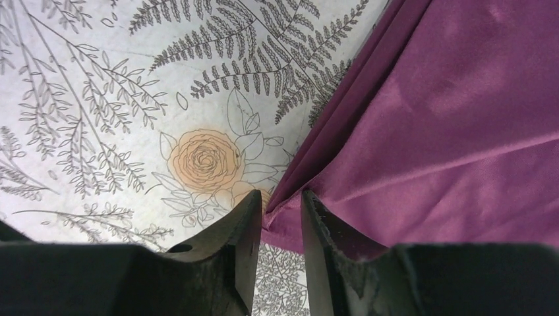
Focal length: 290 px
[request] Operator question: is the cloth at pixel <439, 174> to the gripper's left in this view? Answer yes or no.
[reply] No
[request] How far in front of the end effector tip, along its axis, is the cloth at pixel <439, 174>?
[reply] 0.025 m
